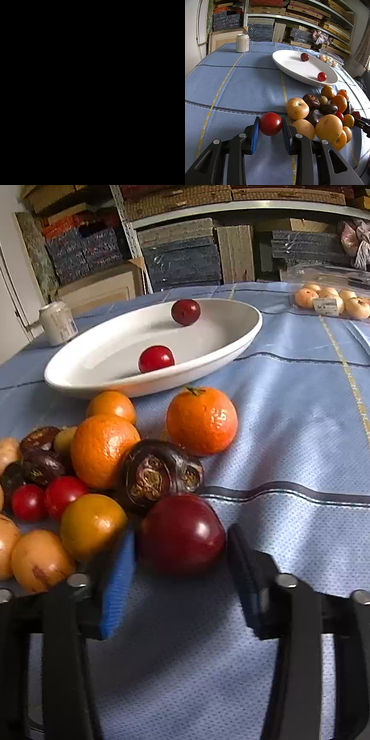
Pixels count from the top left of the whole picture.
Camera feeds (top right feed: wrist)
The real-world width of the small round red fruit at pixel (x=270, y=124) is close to 0.030 m.
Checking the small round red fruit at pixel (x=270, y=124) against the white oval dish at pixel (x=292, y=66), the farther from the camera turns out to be the white oval dish.
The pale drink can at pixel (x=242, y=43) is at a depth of 0.323 m.
